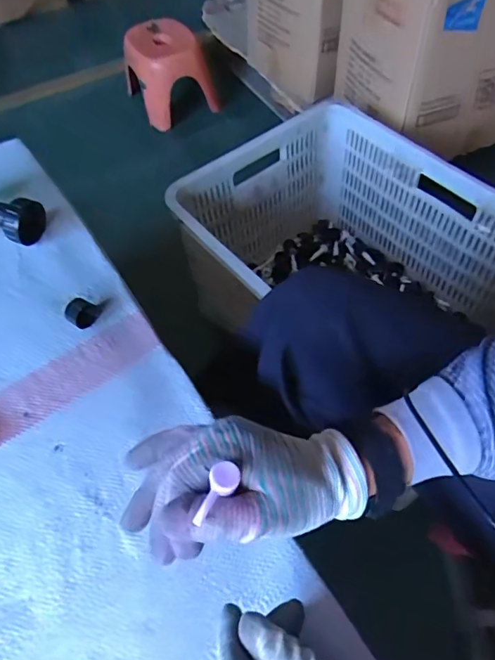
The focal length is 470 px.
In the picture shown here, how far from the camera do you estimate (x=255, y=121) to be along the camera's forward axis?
5.532ft

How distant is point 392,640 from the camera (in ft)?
2.327

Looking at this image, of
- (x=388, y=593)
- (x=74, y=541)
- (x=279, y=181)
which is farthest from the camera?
(x=279, y=181)

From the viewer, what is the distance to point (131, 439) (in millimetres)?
456

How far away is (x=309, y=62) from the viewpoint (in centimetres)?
128.4

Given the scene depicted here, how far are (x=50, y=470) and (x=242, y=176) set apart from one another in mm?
689

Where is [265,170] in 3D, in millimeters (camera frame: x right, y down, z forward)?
(38, -333, 978)

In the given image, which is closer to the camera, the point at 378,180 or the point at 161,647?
the point at 161,647

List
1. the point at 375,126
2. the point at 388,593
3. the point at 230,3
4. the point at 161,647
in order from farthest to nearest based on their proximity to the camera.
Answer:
1. the point at 230,3
2. the point at 375,126
3. the point at 388,593
4. the point at 161,647

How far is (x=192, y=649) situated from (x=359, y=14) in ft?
3.832

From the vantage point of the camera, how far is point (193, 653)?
358 millimetres

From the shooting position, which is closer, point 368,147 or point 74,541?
point 74,541

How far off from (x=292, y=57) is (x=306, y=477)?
1370 mm

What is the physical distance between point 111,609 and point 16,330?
1.047 feet

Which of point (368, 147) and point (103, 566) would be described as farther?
point (368, 147)

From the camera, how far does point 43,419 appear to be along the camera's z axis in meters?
0.478

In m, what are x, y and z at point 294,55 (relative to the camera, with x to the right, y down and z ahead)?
(0.133, -0.779, 1.326)

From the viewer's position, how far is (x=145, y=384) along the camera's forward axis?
0.493 metres

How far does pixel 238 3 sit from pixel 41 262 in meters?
1.756

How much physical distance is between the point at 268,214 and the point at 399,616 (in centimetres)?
80.7

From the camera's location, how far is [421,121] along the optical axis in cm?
102.4

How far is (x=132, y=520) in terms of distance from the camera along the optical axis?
1.016ft

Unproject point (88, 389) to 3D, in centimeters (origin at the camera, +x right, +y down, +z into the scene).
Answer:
(-16.7, 6.2, 49.4)
